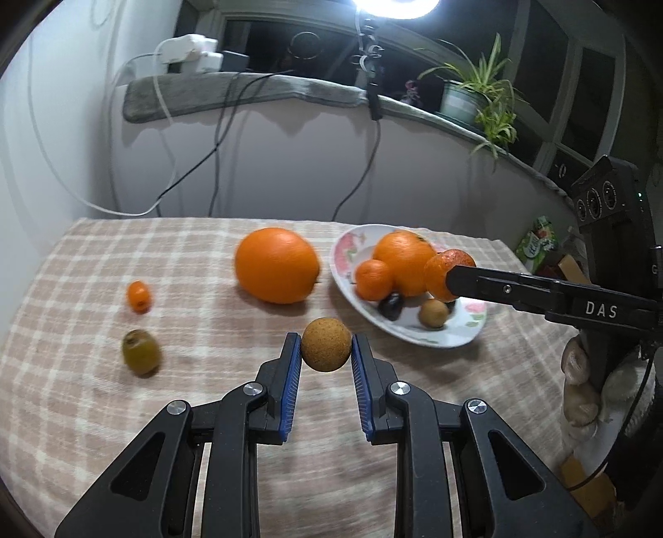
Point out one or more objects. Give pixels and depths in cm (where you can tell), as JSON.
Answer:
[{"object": "greenish-brown fruit", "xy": [140, 352], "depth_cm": 13.7}, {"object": "kumquat", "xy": [138, 296], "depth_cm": 17.6}, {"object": "potted plant", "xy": [480, 95]}, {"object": "ring lamp", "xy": [394, 6]}, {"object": "small round brown fruit", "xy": [325, 344], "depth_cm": 10.9}]

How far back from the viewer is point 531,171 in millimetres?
525

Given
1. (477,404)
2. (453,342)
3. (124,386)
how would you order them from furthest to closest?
(453,342) > (124,386) > (477,404)

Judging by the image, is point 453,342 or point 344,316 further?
point 344,316

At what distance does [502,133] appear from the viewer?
339mm

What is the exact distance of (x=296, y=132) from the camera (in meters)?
0.394

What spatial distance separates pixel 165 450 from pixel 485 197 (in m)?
0.751

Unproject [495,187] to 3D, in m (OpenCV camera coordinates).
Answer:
(0.455, -0.239, 0.553)

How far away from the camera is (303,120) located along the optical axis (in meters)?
0.382

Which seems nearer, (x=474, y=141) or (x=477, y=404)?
(x=477, y=404)

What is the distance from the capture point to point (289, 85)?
1.056 ft

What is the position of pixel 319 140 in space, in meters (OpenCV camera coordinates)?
(-0.013, -0.243, 0.413)

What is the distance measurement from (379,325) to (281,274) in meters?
0.086

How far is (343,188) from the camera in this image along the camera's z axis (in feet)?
1.616

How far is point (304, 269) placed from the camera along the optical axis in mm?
203

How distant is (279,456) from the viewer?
0.130 metres

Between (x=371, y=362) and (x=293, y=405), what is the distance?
0.113ft

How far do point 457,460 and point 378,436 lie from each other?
0.091 ft
